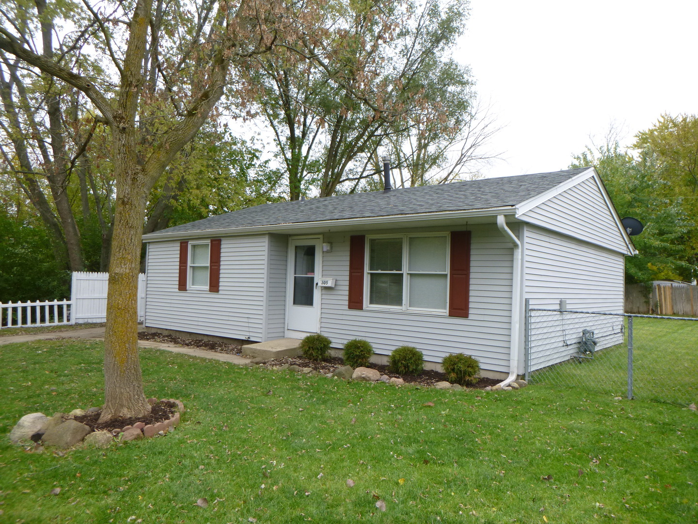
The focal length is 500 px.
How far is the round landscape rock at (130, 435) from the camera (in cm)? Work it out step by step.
Edge pixels: (120, 439), (142, 433)
Real size ≈ 22.0 cm
Apparent size = √((142 - 120)² + (439 - 433)²) = 23 px
Depth = focal length × real size / apparent size = 500 × 22.0 / 23 = 478.3 cm
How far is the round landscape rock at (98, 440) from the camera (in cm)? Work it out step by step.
Edge pixels: (84, 438), (112, 441)
Real size ≈ 25.8 cm
Apparent size = √((112 - 84)² + (441 - 438)²) = 28 px
Depth = focal length × real size / apparent size = 500 × 25.8 / 28 = 460.7 cm
